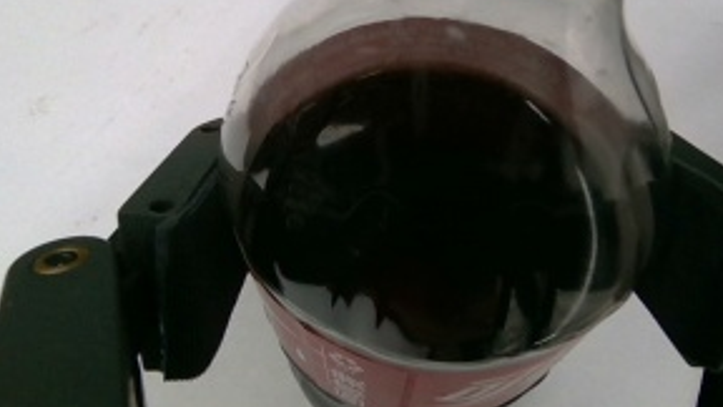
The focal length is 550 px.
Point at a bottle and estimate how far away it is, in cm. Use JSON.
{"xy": [445, 139], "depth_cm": 6.6}
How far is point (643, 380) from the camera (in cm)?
17.8
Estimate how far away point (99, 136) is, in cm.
22.8
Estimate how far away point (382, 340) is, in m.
0.073
